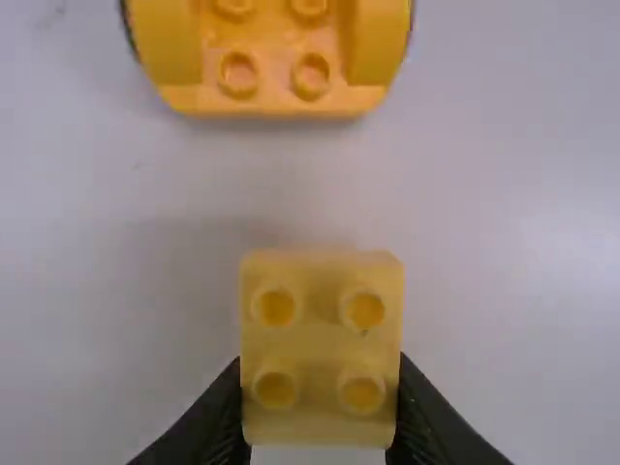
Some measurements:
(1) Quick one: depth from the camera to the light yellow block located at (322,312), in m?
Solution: 0.074 m
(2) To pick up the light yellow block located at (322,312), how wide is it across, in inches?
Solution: 1.2 in
